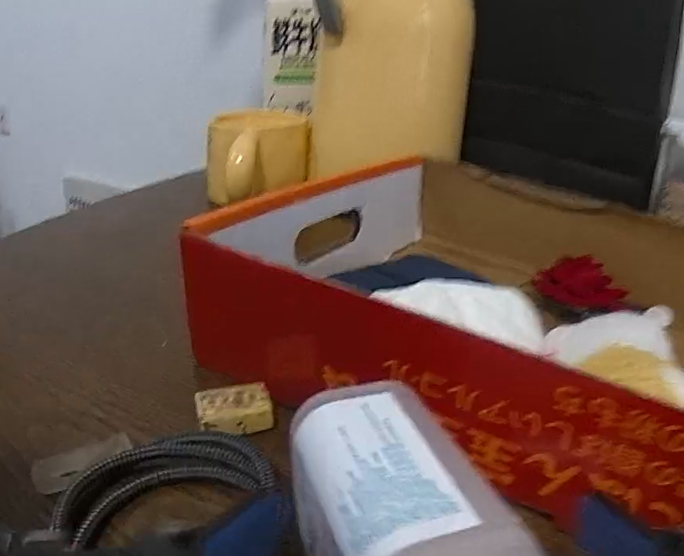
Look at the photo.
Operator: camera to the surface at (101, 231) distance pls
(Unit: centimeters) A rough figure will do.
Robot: That's 47 cm.
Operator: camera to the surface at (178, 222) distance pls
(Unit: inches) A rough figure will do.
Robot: Looks like 19 in.
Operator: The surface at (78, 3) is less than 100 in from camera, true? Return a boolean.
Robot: true
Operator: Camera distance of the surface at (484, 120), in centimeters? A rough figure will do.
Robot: About 57 cm from the camera.
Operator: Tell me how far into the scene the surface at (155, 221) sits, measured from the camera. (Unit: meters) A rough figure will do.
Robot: Approximately 0.49 m.
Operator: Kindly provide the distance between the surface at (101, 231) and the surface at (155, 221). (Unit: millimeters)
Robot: They're about 49 mm apart.
